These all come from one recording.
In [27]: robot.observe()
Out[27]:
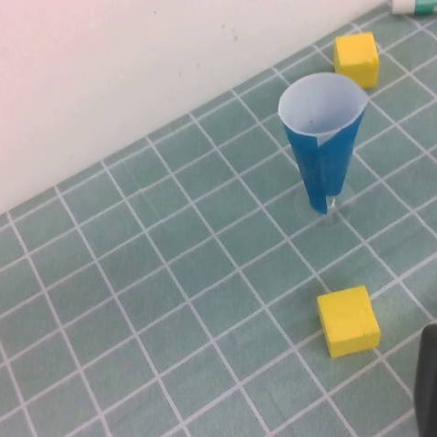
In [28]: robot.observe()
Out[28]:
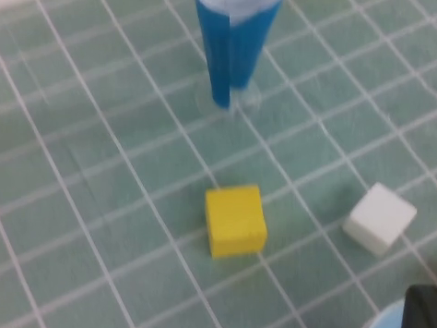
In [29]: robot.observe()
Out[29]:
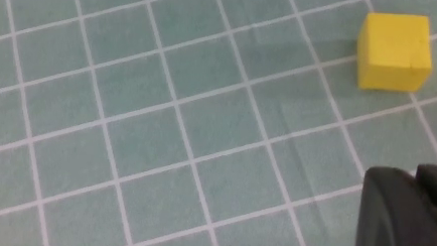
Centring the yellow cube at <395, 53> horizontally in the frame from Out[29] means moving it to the left.
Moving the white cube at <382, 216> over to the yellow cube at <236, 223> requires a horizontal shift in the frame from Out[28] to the left.
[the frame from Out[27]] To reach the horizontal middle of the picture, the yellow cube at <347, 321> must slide left.
